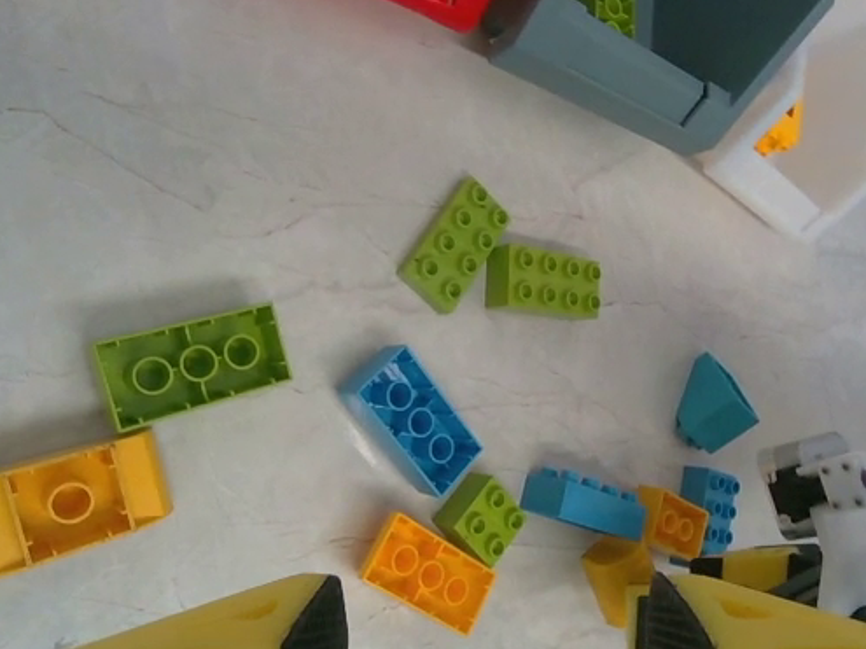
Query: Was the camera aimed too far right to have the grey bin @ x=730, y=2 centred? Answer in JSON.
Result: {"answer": "no"}
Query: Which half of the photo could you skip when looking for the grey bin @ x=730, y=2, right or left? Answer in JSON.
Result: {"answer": "left"}
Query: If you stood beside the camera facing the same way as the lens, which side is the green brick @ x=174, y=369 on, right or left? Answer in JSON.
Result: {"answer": "left"}
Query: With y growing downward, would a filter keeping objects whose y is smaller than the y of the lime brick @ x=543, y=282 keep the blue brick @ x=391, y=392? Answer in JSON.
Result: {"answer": "no"}
